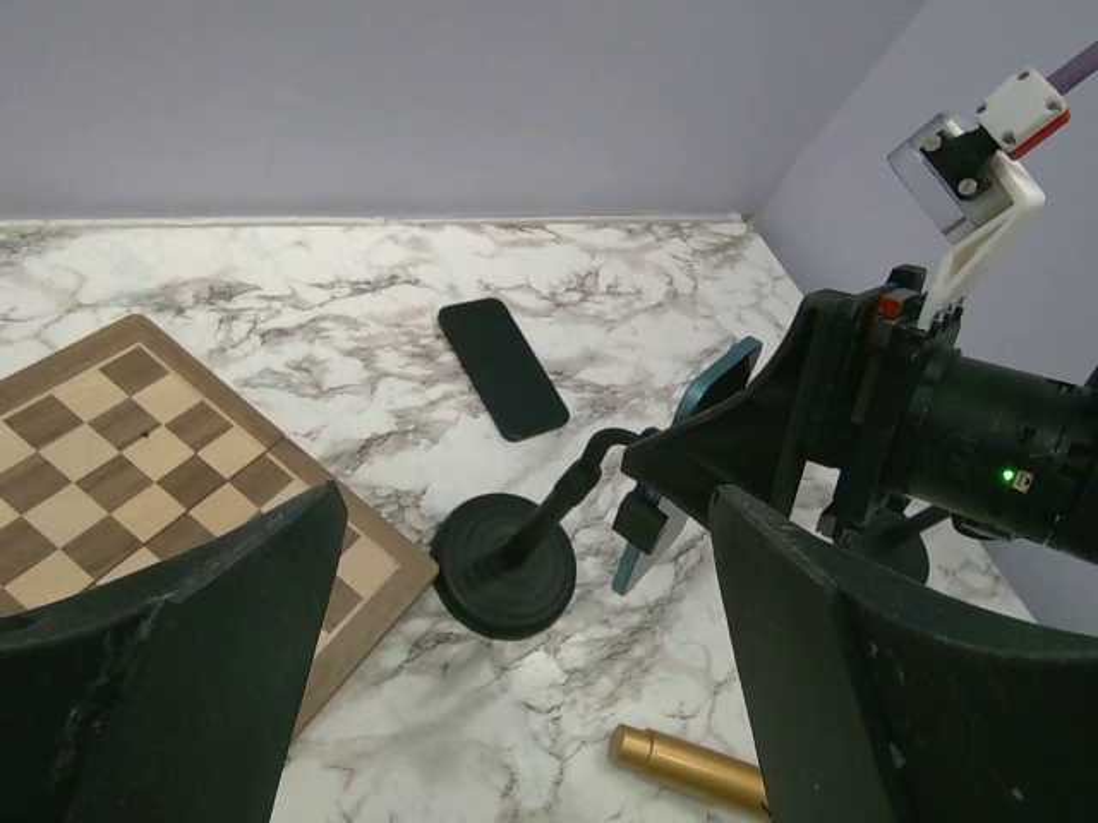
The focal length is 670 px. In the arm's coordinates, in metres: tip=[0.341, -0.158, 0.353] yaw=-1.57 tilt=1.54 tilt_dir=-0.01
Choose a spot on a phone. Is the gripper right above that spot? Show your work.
Phone: pixel (699, 405)
Going straight down, the gripper lands at: (330, 775)
Offset right in the image: about 0.096 m
Offset up in the image: about 0.103 m
Image right, in the arm's axes = (cos(yaw), sin(yaw)) = (cos(-1.57), sin(-1.57)) = (0.001, -1.000)
Image up, in the arm's axes = (-sin(yaw), cos(yaw)) = (1.000, 0.001)
Move = offset right * image right + offset up * image up = 0.096 * (0.001, -1.000) + 0.103 * (1.000, 0.001) = (0.103, -0.096) m
Target = tip + move = (0.341, -0.158) + (0.103, -0.096) = (0.444, -0.254) m
Length of the move = sqrt(0.103^2 + (-0.096)^2) = 0.141 m
Lined up (within 0.02 m)? 0.141 >= 0.02, so no
